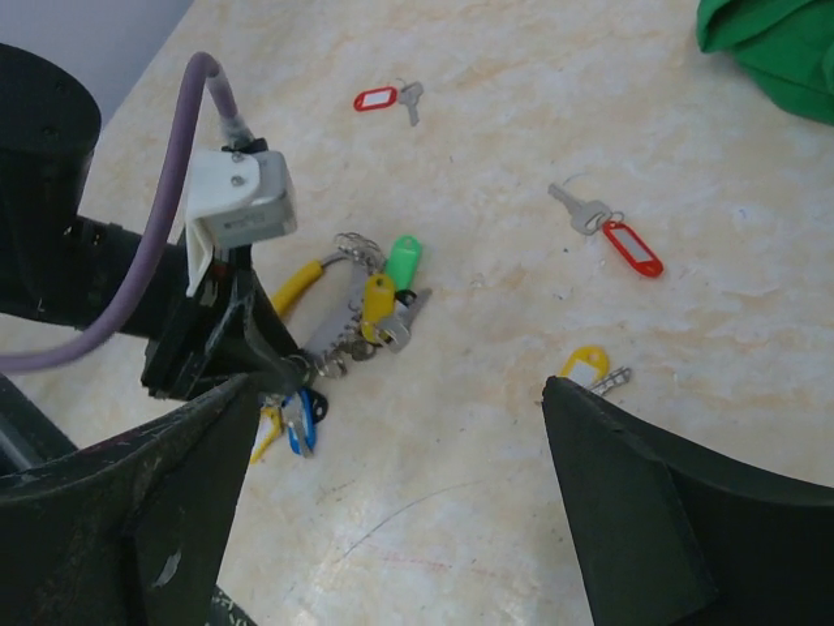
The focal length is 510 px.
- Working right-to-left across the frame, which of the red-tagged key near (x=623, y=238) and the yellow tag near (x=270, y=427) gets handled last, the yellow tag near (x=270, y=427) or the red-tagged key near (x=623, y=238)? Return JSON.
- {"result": "the yellow tag"}
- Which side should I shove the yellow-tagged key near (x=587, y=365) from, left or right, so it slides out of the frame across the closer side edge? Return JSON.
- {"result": "left"}
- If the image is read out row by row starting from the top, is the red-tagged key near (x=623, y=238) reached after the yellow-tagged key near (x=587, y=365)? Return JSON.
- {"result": "no"}
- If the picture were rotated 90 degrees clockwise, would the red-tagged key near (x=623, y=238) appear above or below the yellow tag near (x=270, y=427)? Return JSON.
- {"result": "below"}
